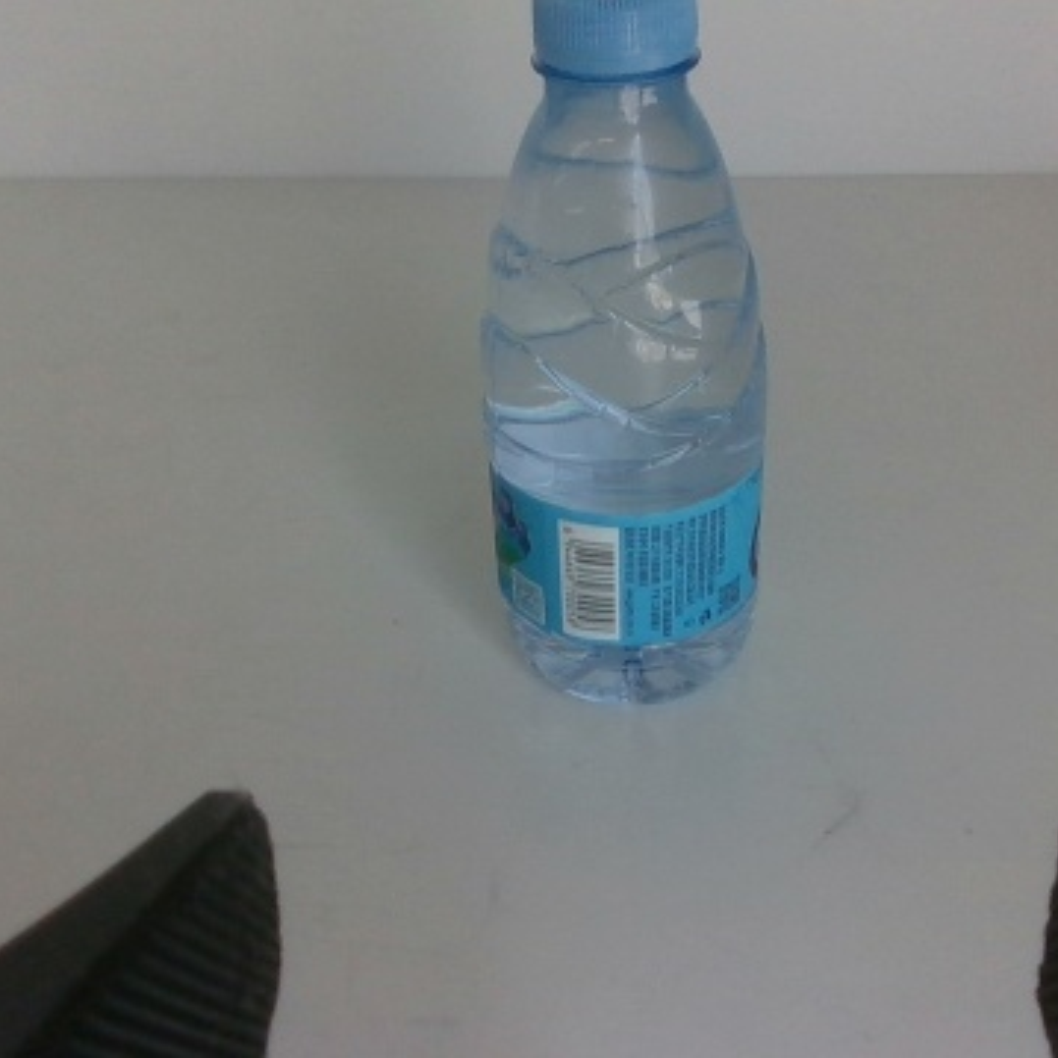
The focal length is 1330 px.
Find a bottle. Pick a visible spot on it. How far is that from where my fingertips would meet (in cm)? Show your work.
Where the fingertips would meet: at (656, 893), depth ≈ 11.9 cm
Bottle: at (626, 337), depth ≈ 26.8 cm
Ahead = object depth - fingertip depth = 26.8 - 11.9 = 14.9 cm
Right of the fingertips ≈ 0.3 cm
Down from the fingertips ≈ -7.2 cm
Total distance = √(ahead² + right² + down²) = √(14.9² + 0.3² + (-7.2)²) = 16.6 cm
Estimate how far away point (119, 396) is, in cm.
46.2
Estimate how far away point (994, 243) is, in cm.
55.8
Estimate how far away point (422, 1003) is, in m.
0.26
